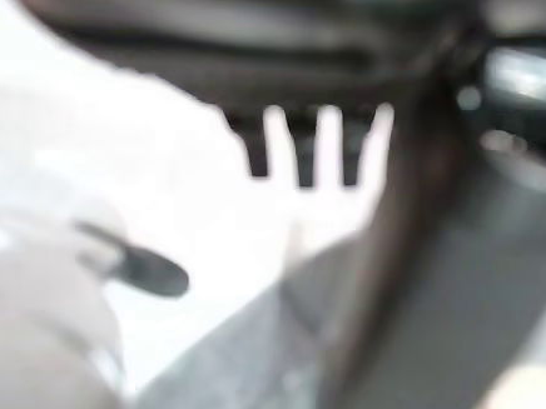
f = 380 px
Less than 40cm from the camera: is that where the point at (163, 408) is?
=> Yes.
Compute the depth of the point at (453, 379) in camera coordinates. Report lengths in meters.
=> 0.066m.
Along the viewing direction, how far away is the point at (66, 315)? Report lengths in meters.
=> 0.180m.
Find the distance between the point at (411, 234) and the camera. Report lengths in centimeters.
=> 5.4cm.
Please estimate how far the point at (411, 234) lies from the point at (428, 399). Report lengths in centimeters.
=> 4.2cm.
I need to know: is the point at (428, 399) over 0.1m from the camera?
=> No.
